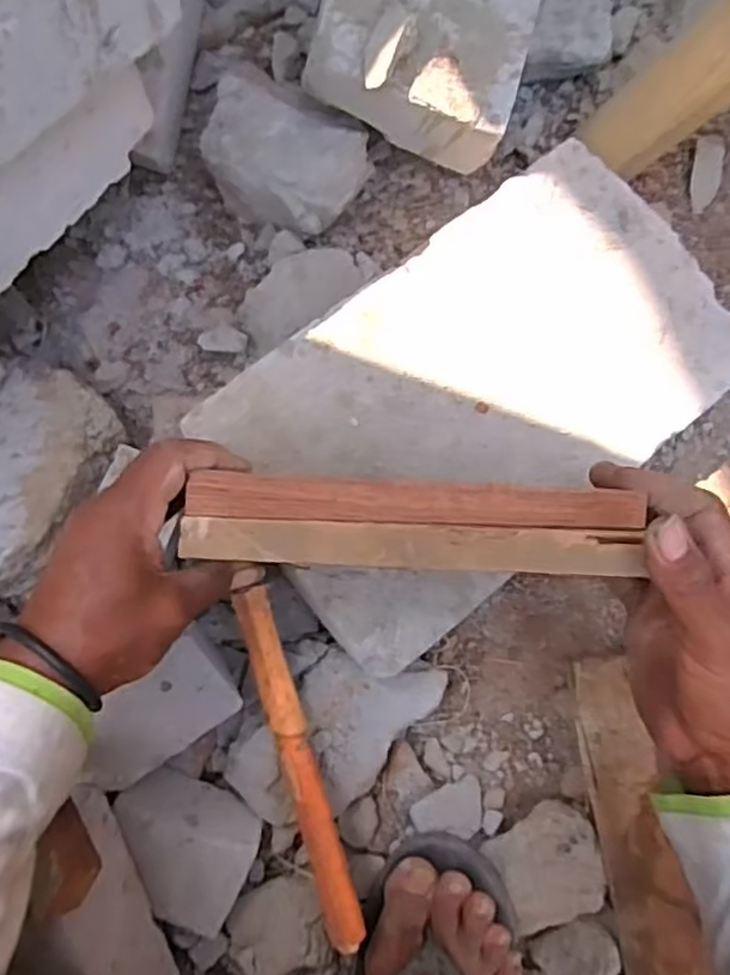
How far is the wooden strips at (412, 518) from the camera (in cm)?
36.3
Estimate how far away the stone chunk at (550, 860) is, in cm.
53.4
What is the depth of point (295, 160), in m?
0.490
